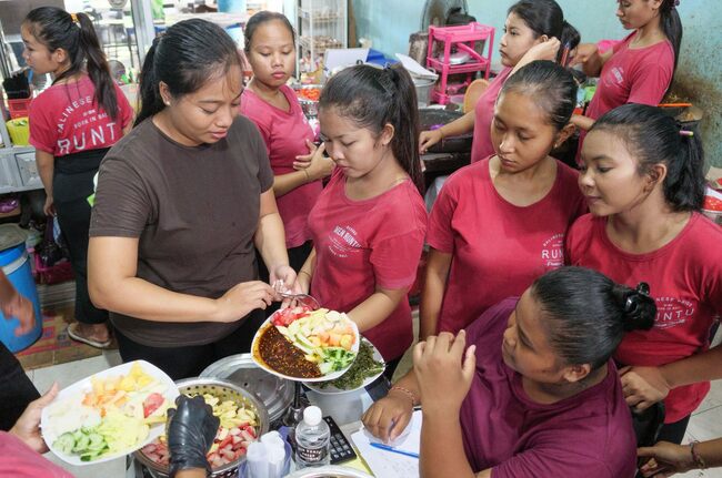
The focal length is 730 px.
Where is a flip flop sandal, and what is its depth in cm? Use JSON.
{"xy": [86, 339], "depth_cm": 315.5}
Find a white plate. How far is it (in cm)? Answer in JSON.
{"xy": [88, 387], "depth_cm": 157.1}
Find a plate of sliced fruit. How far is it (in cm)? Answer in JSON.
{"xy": [108, 414], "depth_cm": 150.9}
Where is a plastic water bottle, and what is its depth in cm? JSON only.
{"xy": [312, 439], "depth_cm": 151.8}
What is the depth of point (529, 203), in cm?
181.7
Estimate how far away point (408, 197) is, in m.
1.808
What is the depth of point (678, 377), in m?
1.688
